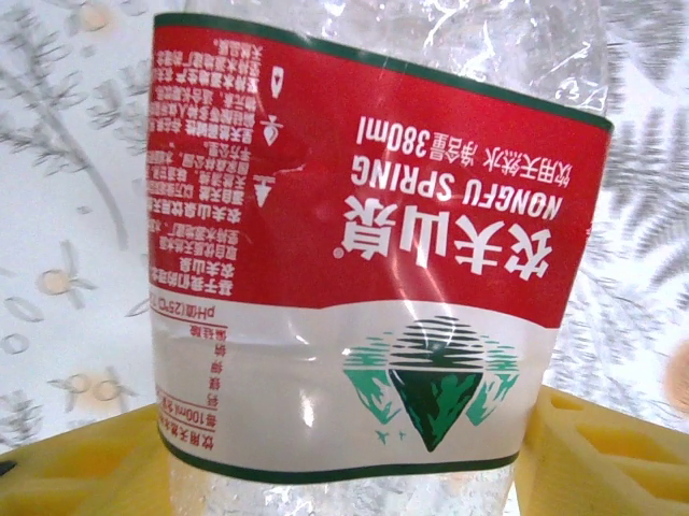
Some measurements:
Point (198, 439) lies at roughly 65 millimeters from the camera.
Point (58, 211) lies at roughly 138 millimeters from the camera.
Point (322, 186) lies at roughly 61 millimeters from the camera.
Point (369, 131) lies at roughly 62 millimeters from the camera.
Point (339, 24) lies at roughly 63 millimeters from the camera.
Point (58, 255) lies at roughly 138 millimeters from the camera.
